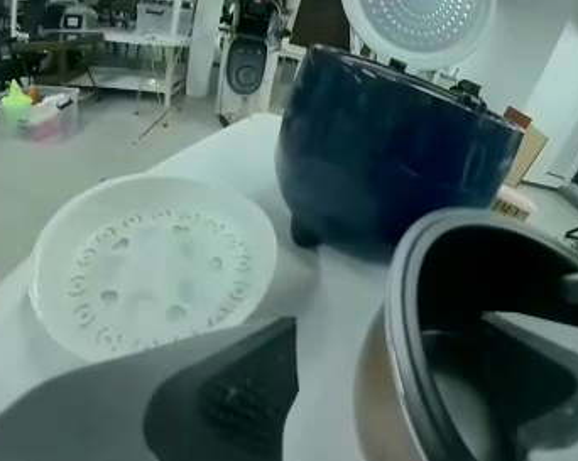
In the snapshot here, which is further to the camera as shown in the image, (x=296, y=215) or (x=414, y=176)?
(x=296, y=215)

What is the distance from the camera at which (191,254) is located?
0.270m

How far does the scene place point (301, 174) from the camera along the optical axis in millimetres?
240

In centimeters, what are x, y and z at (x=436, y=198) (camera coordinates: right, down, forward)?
(11.9, -2.5, 18.3)

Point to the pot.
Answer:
(467, 313)

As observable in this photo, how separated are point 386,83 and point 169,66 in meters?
2.784

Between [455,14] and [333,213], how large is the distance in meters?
0.398

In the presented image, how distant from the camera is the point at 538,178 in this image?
8.384 feet

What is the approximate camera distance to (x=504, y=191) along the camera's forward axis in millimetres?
378

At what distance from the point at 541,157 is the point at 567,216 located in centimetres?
96.9

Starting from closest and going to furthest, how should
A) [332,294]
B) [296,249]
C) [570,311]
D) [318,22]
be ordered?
[570,311] → [332,294] → [296,249] → [318,22]

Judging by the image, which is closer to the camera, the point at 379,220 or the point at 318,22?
the point at 379,220

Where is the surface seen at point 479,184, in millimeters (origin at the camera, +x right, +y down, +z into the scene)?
(160, -37, 174)

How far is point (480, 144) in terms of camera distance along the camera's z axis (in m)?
0.151

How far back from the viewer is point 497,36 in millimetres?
2064

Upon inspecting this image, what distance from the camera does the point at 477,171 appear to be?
166 millimetres

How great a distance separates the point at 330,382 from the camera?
19.8 centimetres

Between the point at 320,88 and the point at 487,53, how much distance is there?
161.97 inches
